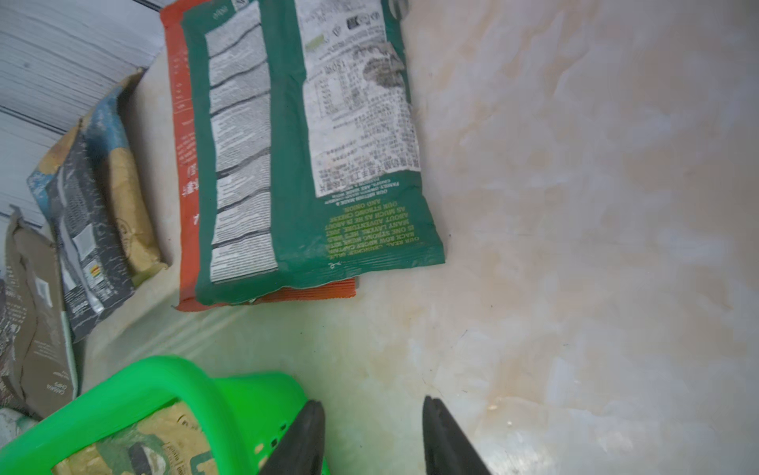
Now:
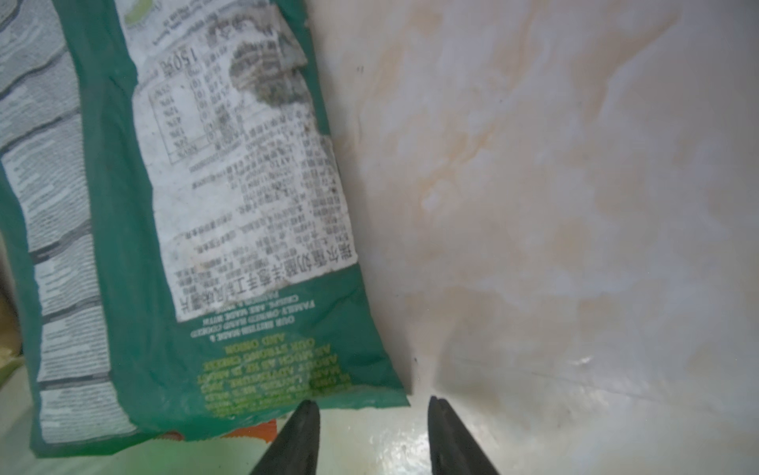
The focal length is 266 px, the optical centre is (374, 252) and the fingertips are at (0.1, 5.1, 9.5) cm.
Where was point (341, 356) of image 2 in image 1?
[410, 215]
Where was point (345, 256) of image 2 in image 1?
[415, 165]
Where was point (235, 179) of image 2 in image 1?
[359, 123]
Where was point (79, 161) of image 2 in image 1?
[266, 117]
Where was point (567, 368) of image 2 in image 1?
[540, 229]
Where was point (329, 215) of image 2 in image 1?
[409, 142]
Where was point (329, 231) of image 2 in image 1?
[409, 150]
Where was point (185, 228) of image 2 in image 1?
[326, 149]
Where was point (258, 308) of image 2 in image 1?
[366, 187]
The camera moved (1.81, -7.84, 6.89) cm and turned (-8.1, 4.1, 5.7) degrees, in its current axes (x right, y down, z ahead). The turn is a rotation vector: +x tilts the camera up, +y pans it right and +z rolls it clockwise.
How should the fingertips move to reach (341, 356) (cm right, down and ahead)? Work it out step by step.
In image 1: (410, 215)
Lens distortion: small
Corrected for the turn = (410, 215) rotated by (8.1, -4.1, -5.7) degrees = (386, 173)
Disparity in y = 173 - 356 = -183 px
Pixels from centre = 173 - 252 = -79 px
Depth = (focal length × move down - pixels from centre × move ahead) / disparity = (266 × (-7.84) - (-79) × 6.89) / (-183) = (-2085.44 - (-544.31)) / (-183) = -1541.13 / (-183) = 8.4 cm
Right of the camera ≈ -1.1 cm
Down from the camera ≈ 3.1 cm
From the fingertips = (right, down, depth) - fingertips = (-1.1, 3.1, 8.4) - (0.1, 5.1, 9.5) = (-1.2, -2.0, -1.1) cm
Between the fingers? no
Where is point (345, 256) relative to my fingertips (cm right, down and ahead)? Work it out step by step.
In image 1: (415, 165)
Lens distortion: small, but non-square pixels can throw off triangulation
Depth ≈ 9.5 cm
Right of the camera = (x - centre x) × depth / focal length = (345 - 374) × 9.5 / 266 = -1.0 cm
Down from the camera = (y - centre y) × depth / focal length = (256 - 252) × 9.5 / 266 = 0.1 cm
From the fingertips = (right, down, depth) - fingertips = (-1.0, 0.1, 9.5) - (0.1, 5.1, 9.5) = (-1.1, -5.0, 0.0) cm
Between the fingers? no
